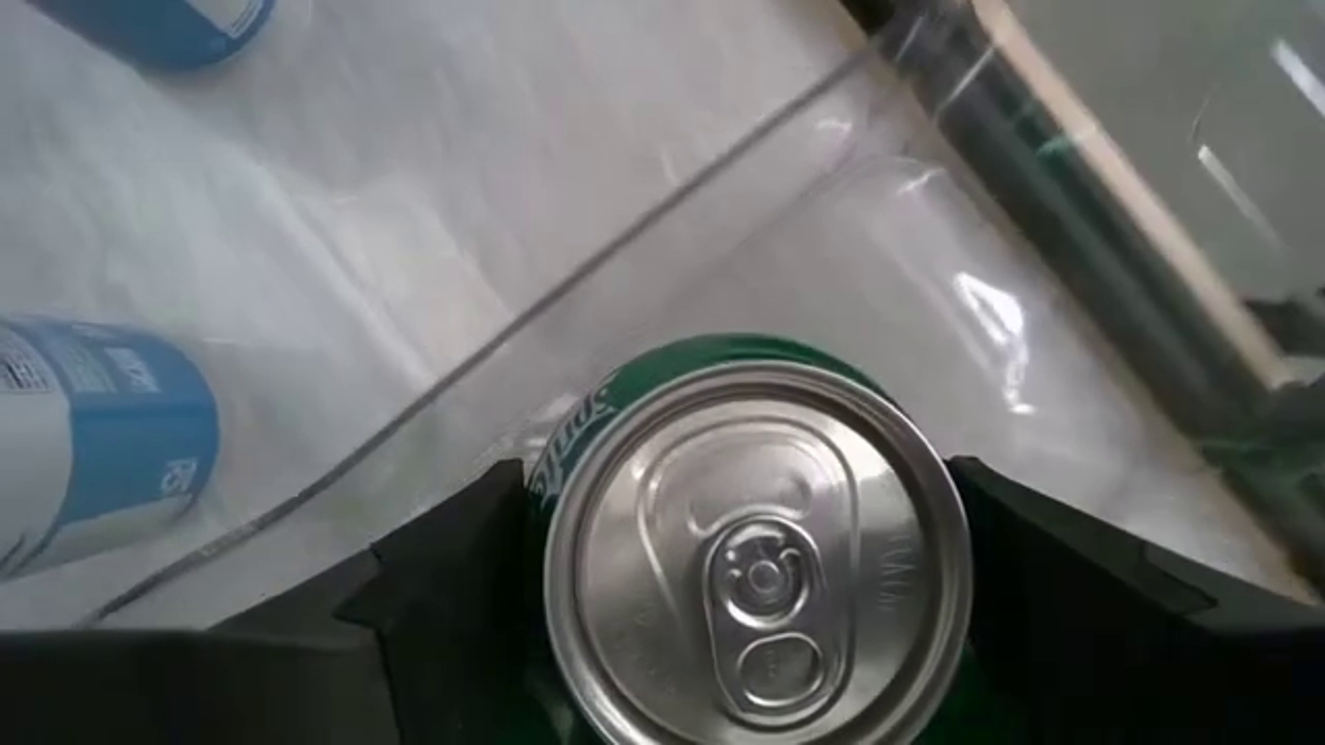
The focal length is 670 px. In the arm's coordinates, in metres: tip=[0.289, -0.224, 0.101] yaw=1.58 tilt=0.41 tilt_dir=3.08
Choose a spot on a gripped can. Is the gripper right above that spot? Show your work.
Gripped can: at (756, 555)
Where the gripper would land: (739, 486)
Gap right in the picture ≈ -0.001 m
Gap up in the picture ≈ -0.005 m
Picture right, in the arm's axes = (cos(yaw), sin(yaw)) = (cos(1.58), sin(1.58)) = (-0.009, 1.000)
Picture up, in the arm's axes = (-sin(yaw), cos(yaw)) = (-1.000, -0.009)
Move = gap right × picture right + gap up × picture up = -0.001 × (-0.009, 1.000) + (-0.005) × (-1.000, -0.009) = (0.005, -0.001) m
Target = tip + move = (0.289, -0.224) + (0.005, -0.001) = (0.294, -0.225) m
Length of the move = √(0.005² + (-0.001)²) = 0.005 m
Lined up (within 0.02 m)? 0.005 < 0.02, so yes
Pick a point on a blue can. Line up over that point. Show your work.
Blue can: at (172, 34)
Where the gripper would land: (739, 486)
Gap right in the picture ≈ -0.154 m
Gap up in the picture ≈ 0.118 m
Picture right, in the arm's axes = (cos(yaw), sin(yaw)) = (cos(1.58), sin(1.58)) = (-0.009, 1.000)
Picture up, in the arm's axes = (-sin(yaw), cos(yaw)) = (-1.000, -0.009)
Move = gap right × picture right + gap up × picture up = -0.154 × (-0.009, 1.000) + 0.118 × (-1.000, -0.009) = (-0.117, -0.155) m
Target = tip + move = (0.289, -0.224) + (-0.117, -0.155) = (0.172, -0.379) m
Length of the move = √((-0.117)² + (-0.155)²) = 0.194 m
Lined up before moving (within 0.02 m)? 0.194 ≥ 0.02, so no
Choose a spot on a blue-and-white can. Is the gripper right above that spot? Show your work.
Blue-and-white can: at (108, 402)
Where the gripper would land: (739, 486)
Gap right in the picture ≈ -0.149 m
Gap up in the picture ≈ 0.012 m
Picture right, in the arm's axes = (cos(yaw), sin(yaw)) = (cos(1.58), sin(1.58)) = (-0.009, 1.000)
Picture up, in the arm's axes = (-sin(yaw), cos(yaw)) = (-1.000, -0.009)
Move = gap right × picture right + gap up × picture up = -0.149 × (-0.009, 1.000) + 0.012 × (-1.000, -0.009) = (-0.011, -0.149) m
Target = tip + move = (0.289, -0.224) + (-0.011, -0.149) = (0.278, -0.373) m
Length of the move = √((-0.011)² + (-0.149)²) = 0.149 m
Lined up (within 0.02 m)? 0.149 ≥ 0.02, so no
